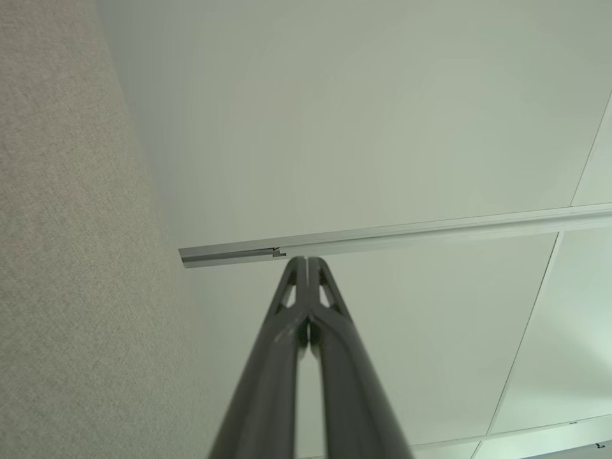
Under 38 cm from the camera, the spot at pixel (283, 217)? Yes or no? no
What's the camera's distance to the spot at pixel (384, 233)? approx. 79.0 cm
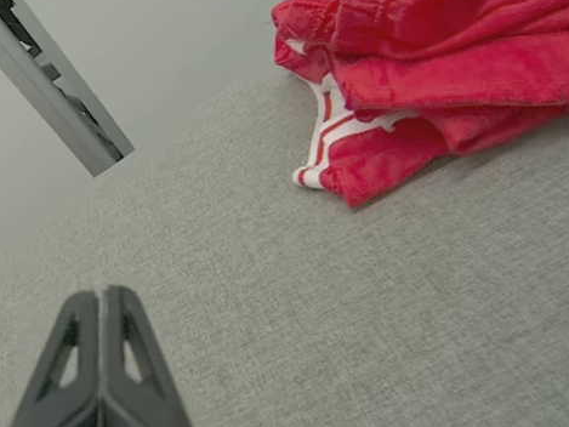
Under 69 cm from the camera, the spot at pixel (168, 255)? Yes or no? yes
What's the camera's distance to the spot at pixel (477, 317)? approx. 21.2 cm
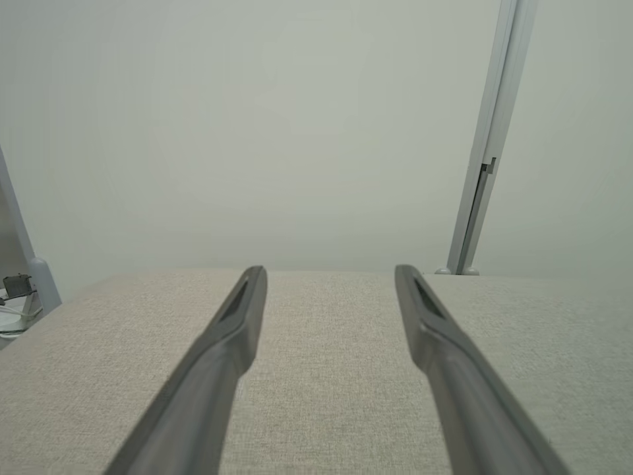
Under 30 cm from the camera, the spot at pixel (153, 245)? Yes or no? no
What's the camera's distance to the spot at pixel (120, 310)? approx. 37.1 cm
